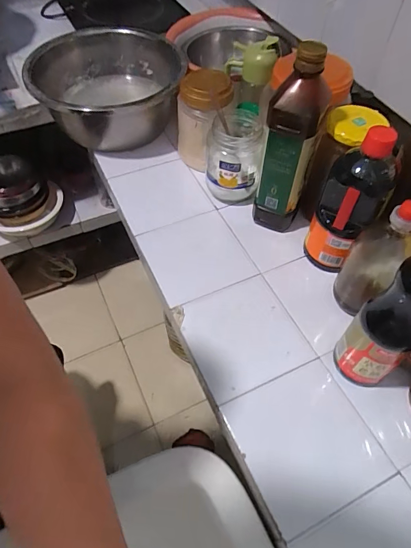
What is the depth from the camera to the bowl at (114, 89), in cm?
74.6
